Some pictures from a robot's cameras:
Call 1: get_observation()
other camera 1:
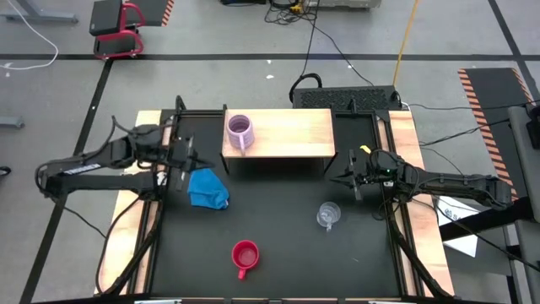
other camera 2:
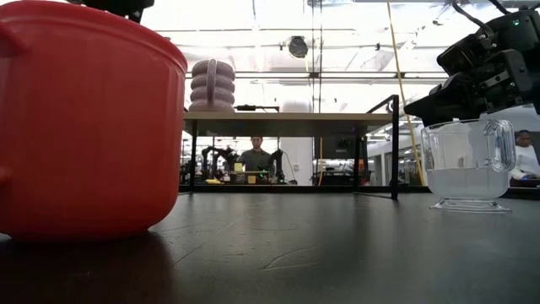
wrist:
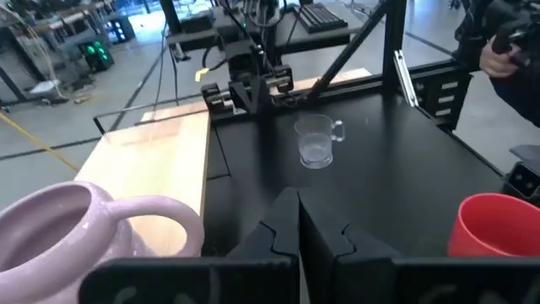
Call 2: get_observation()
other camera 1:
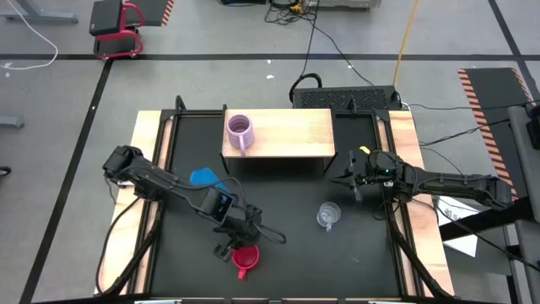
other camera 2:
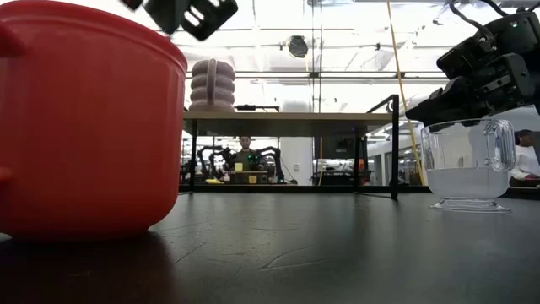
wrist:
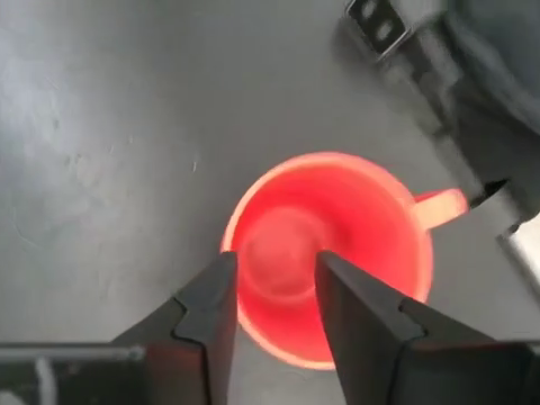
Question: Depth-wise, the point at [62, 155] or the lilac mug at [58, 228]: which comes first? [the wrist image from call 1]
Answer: the lilac mug at [58, 228]

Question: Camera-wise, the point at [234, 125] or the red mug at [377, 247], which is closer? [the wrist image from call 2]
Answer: the red mug at [377, 247]

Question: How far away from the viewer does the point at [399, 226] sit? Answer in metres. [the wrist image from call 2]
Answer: 0.17 metres

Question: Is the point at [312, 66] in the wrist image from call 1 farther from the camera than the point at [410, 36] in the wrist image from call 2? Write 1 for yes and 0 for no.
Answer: 1

